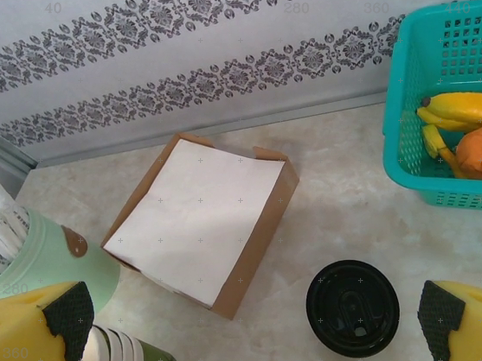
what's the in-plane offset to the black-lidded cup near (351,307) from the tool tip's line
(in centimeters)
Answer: right by 9.9, then down by 20.5
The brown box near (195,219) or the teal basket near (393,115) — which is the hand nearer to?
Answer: teal basket
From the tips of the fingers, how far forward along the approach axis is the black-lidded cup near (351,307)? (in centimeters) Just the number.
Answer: 18.1
